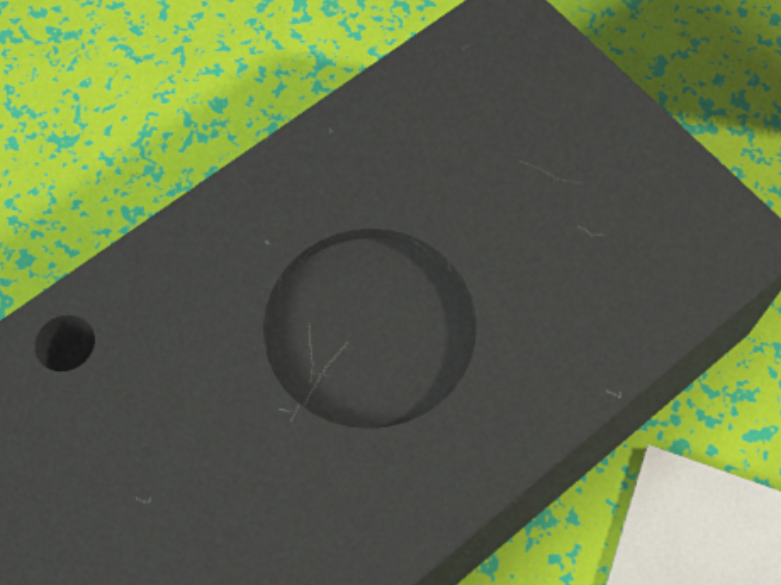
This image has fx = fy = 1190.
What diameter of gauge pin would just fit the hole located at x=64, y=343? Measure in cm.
1.2 cm.
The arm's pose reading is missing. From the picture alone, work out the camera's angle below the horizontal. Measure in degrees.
68 deg.
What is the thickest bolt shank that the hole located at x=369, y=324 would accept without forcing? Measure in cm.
4.2 cm.
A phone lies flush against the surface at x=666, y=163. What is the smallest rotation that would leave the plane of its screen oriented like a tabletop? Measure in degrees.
0 deg.
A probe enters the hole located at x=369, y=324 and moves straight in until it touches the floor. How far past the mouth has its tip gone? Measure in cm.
0.5 cm.
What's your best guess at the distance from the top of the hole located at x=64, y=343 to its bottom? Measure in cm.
1.7 cm.
